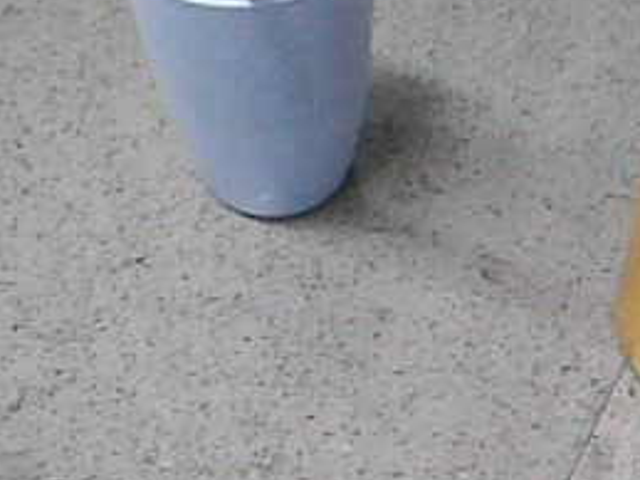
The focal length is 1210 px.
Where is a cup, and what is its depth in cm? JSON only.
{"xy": [260, 77], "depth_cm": 36.0}
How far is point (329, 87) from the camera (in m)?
0.38
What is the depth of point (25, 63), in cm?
47.8
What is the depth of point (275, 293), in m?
0.41
